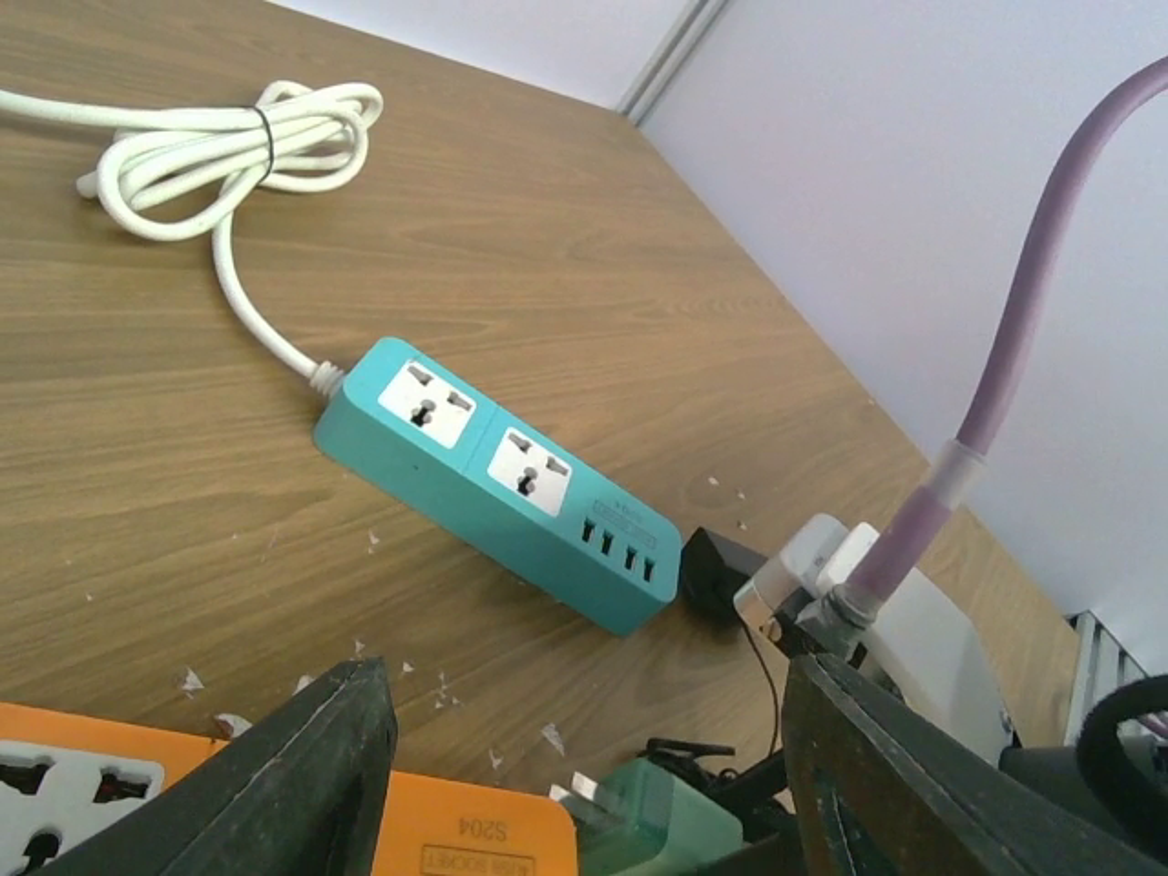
Would it be a mistake to describe the plug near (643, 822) as being to the right of the teal power strip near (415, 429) in this photo?
[a] no [b] yes
[a]
If the picture loses rows of pixels from its bottom, does the teal power strip outlast the plug?
[a] yes [b] no
[a]
Which side edge of the image is the teal power strip not nearer to than the plug, right or left?
[a] left [b] right
[b]
Suppose the image is a map with north at the bottom. Is the teal power strip north of the plug?
[a] yes [b] no
[b]
